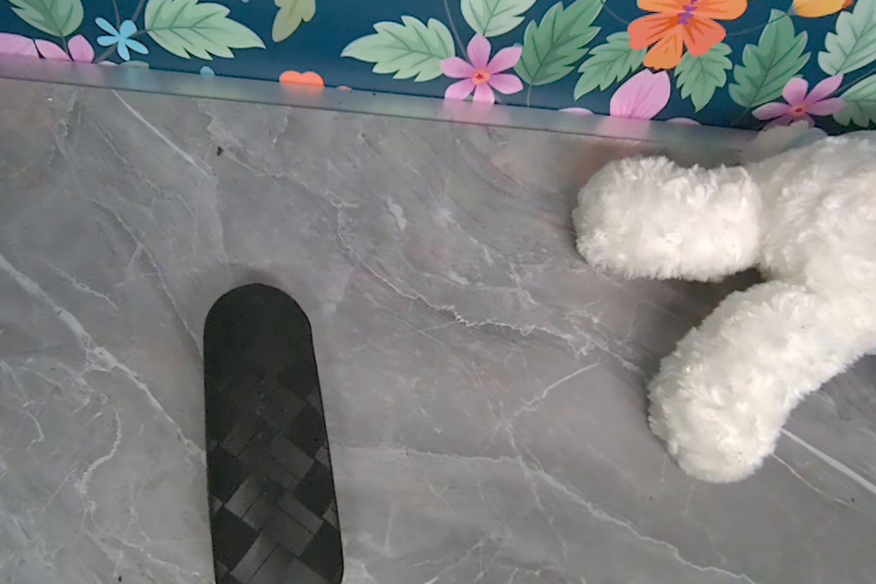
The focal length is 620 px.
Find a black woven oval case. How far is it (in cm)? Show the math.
Pixel: (265, 453)
Edges: (205, 464), (330, 452)
Apparent size = sqrt((330 - 205)**2 + (464 - 452)**2) = 126 px
Actual size ~ 5.9 cm
Distance = focal length * actual size / apparent size = 620 * 5.9 / 126 = 29.0 cm
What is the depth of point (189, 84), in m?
0.430
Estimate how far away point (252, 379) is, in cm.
31.1
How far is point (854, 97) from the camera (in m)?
0.453
